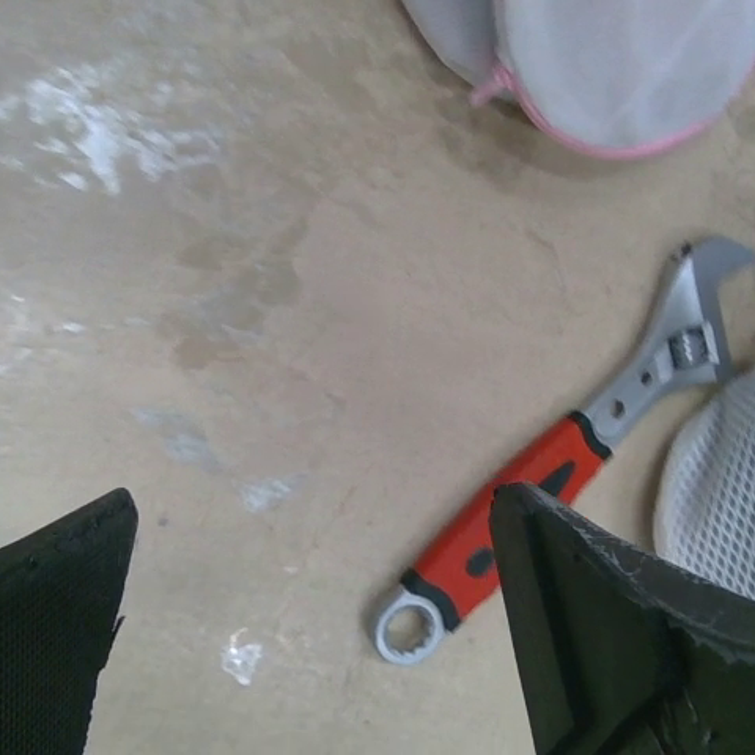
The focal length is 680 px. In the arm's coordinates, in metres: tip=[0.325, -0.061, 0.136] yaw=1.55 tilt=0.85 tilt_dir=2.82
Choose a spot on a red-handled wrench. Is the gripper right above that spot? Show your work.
Red-handled wrench: at (563, 474)
Where the gripper would land: (237, 438)
Error right in the image ≈ 0.139 m
Error up in the image ≈ -0.018 m
Image right, in the arm's axes = (cos(yaw), sin(yaw)) = (cos(1.55), sin(1.55)) = (0.021, 1.000)
Image up, in the arm's axes = (-sin(yaw), cos(yaw)) = (-1.000, 0.021)
Move = error right · image right + error up · image up = 0.139 · (0.021, 1.000) + (-0.018) · (-1.000, 0.021) = (0.021, 0.139) m
Goal = tip + move = (0.325, -0.061) + (0.021, 0.139) = (0.346, 0.078) m
Length of the move = √(0.021² + 0.139²) = 0.141 m
Lined up (within 0.02 m)? 0.141 ≥ 0.02, so no
